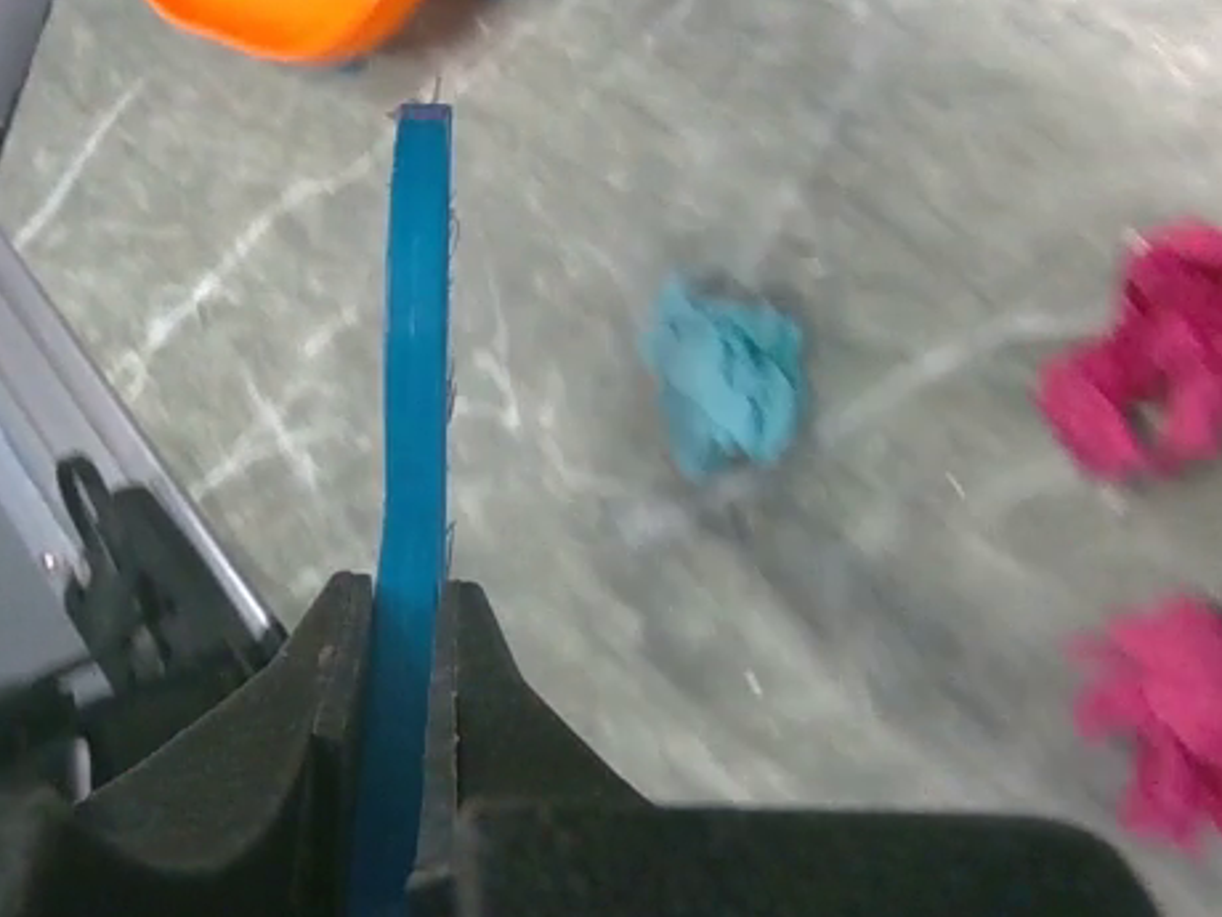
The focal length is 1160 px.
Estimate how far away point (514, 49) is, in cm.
30.3
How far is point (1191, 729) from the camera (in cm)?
19.6
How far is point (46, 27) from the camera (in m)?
0.439
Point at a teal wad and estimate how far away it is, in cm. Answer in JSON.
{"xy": [726, 376], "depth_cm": 25.0}
